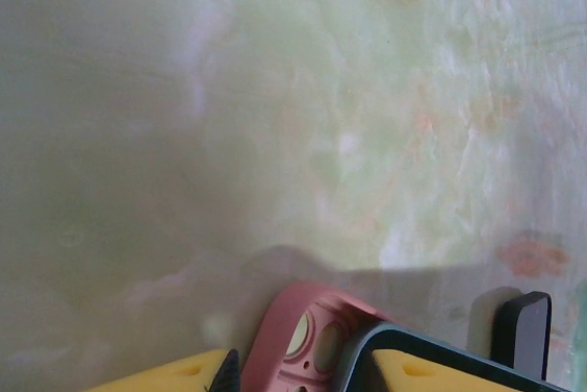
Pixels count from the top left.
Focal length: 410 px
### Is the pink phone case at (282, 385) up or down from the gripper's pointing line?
For pointing at the pink phone case at (282, 385), the required vertical shift in the gripper frame is down.

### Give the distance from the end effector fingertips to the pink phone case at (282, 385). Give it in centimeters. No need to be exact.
The gap from the gripper tips to the pink phone case at (282, 385) is around 2 cm.

